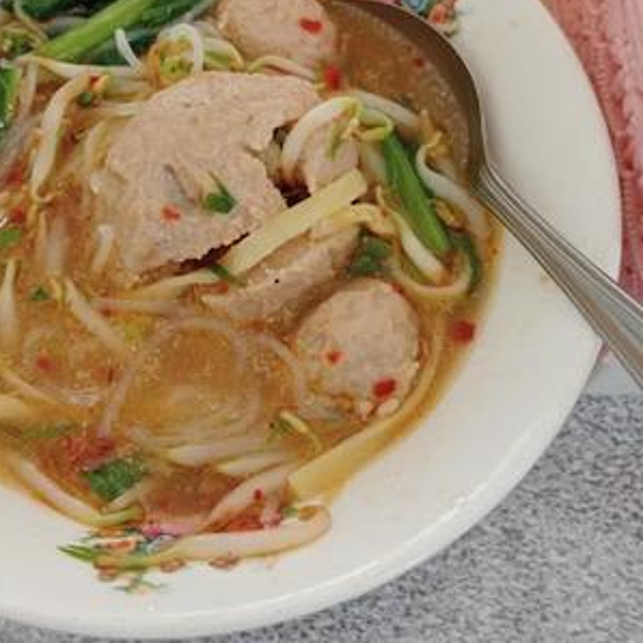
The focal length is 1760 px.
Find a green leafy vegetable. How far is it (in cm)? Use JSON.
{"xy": [141, 18], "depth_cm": 49.1}
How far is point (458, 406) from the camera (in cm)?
39.1
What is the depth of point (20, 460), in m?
0.402
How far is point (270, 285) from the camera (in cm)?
42.4
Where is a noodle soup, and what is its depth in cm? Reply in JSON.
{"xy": [180, 247], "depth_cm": 43.2}
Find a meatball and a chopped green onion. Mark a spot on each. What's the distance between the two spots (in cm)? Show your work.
Meatball: pixel (193, 169), depth ≈ 43.3 cm
Chopped green onion: pixel (413, 197), depth ≈ 44.7 cm
Difference in the image plane ≈ 5.6 cm
Depth difference = 44.7 − 43.3 = 1.4 cm
Straight-line distance = √(difference in the image plane² + depth difference²) = √(5.6² + 1.4²) = 5.8 cm
